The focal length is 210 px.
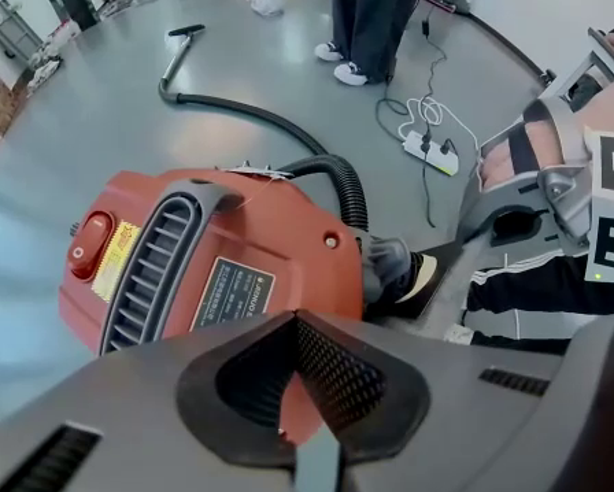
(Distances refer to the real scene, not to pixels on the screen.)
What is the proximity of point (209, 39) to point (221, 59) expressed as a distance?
306mm

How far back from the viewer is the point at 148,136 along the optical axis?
59.0cm

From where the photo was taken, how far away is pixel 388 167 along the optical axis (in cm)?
65.3

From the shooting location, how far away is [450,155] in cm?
66.4

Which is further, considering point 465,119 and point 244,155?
point 465,119

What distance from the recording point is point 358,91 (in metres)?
0.72

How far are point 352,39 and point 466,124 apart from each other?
0.65 m

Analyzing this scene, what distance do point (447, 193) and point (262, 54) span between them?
104.6 cm

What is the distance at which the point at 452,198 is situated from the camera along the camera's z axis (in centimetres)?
65.5

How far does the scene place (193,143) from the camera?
603 millimetres

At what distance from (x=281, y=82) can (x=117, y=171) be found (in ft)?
2.44

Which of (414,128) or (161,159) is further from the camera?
(414,128)

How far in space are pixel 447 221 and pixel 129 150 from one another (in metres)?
1.18

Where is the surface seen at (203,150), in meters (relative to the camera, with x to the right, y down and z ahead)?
(-0.350, -0.318, 0.601)

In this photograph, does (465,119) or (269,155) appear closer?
(269,155)

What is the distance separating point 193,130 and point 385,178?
2.301 feet

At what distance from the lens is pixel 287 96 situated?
68.2 centimetres

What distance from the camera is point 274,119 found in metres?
0.64

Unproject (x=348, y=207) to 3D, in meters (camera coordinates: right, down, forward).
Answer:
(0.058, -0.052, 0.278)

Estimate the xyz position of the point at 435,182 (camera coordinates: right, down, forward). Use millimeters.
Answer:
(462, -211, 659)

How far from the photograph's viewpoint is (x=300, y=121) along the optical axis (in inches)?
26.05
